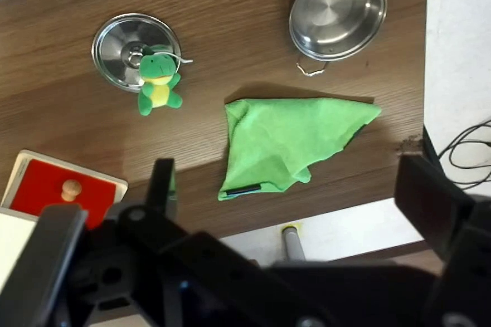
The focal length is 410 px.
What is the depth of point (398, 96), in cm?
50.3
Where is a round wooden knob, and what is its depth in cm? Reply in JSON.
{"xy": [71, 185], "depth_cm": 51.0}
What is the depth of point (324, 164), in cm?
56.5
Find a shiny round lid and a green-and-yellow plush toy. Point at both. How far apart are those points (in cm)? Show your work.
Shiny round lid: pixel (133, 32), depth ~ 43.6 cm
Green-and-yellow plush toy: pixel (158, 66), depth ~ 43.2 cm
Difference across the image ~ 4.5 cm
Depth difference = 43.6 - 43.2 = 0.4 cm
Distance = sqrt(difference across the image**2 + depth difference**2) = sqrt(4.5**2 + 0.4**2) = 4.5 cm
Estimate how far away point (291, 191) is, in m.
0.593
